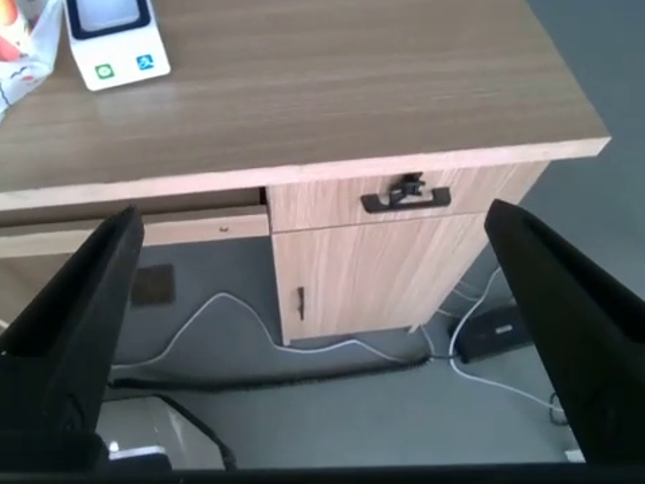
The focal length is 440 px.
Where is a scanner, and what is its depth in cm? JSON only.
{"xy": [118, 41], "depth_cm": 45.0}
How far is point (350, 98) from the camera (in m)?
0.478
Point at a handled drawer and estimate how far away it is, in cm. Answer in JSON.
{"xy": [405, 195], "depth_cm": 50.1}
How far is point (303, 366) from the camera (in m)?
1.061
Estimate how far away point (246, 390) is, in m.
1.035
